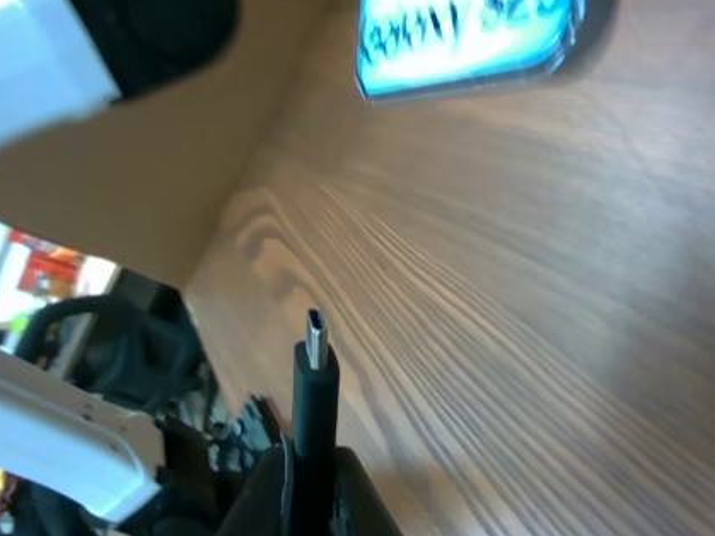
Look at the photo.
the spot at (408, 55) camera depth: 11.0 cm.
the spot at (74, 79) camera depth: 21.4 cm.
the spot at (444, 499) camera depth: 38.3 cm.
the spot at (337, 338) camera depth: 54.1 cm.
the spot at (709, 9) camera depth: 36.0 cm.
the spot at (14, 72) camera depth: 20.7 cm.
